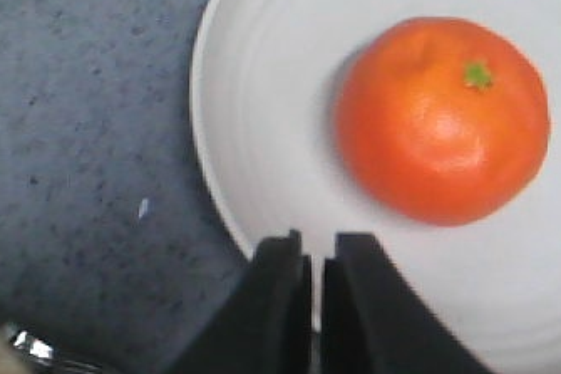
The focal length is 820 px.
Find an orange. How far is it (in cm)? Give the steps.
Pixel: (441, 104)
Endpoints: (368, 46), (515, 194)
Span in pixels = √((515 - 368)² + (194 - 46)²) = 209 px
True span ≈ 6.6 cm
Depth = focal length · true span / span in pixels = 820 · 6.6 / 209 = 25.9 cm
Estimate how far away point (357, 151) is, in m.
0.265
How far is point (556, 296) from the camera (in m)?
0.293
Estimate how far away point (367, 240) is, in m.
0.120
